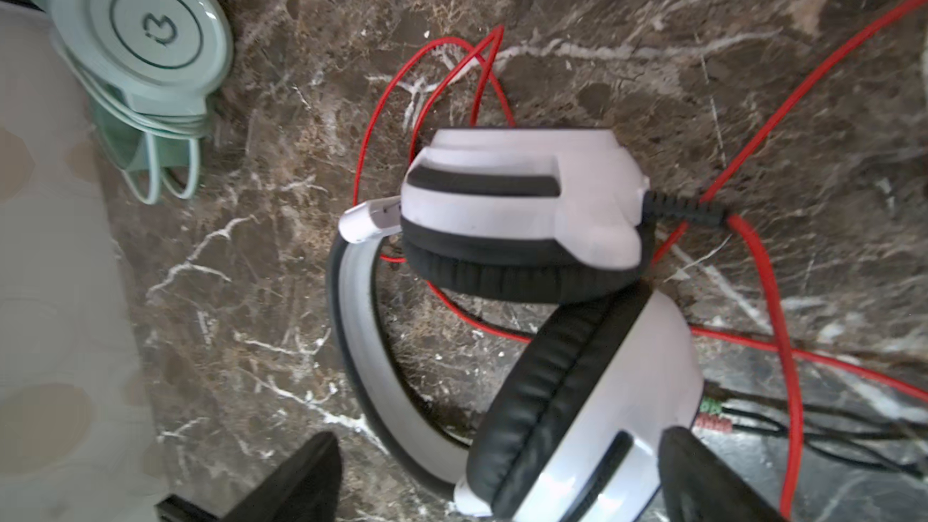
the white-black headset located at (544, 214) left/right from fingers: right by 0.5 inches
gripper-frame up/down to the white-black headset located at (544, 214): up by 1.8 inches
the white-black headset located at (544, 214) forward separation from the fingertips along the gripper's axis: 1.4 inches
